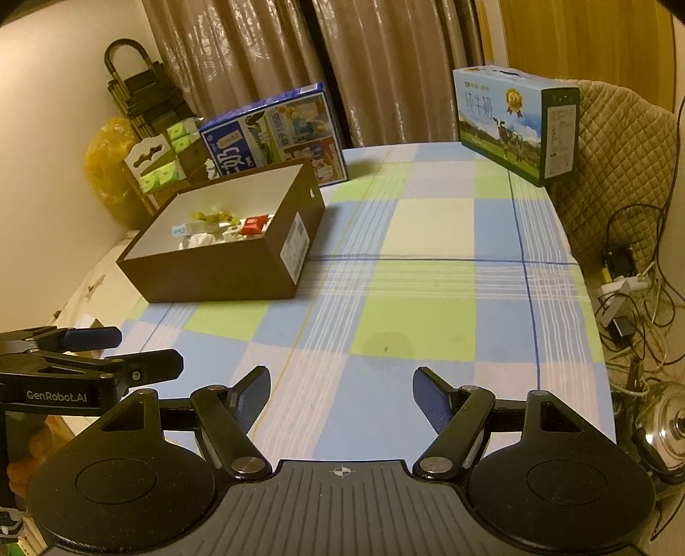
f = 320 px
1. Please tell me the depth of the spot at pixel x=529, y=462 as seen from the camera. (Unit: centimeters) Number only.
5.2
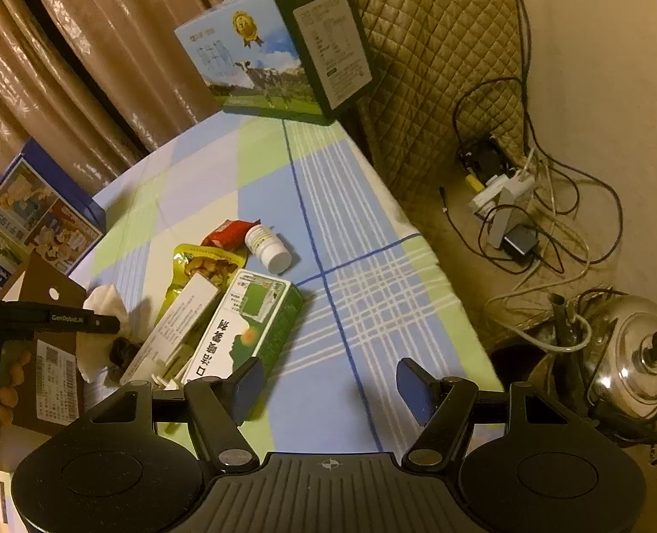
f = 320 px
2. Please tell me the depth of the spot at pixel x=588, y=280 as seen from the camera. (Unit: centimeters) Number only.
46.6
